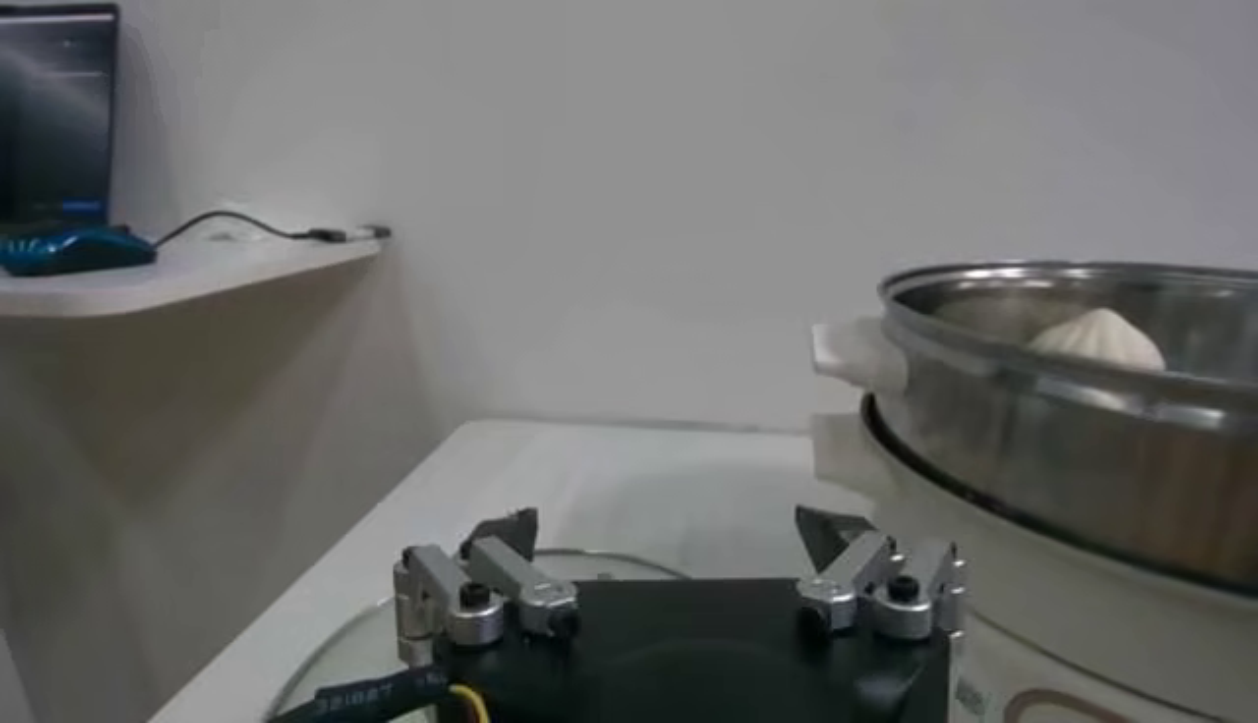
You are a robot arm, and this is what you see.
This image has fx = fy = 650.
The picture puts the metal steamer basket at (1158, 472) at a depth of 220 mm.
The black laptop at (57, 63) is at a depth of 699 mm.
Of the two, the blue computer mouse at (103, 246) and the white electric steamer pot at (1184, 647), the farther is the blue computer mouse.
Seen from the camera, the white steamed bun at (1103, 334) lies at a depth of 376 mm.
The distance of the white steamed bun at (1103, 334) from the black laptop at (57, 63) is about 1011 mm.
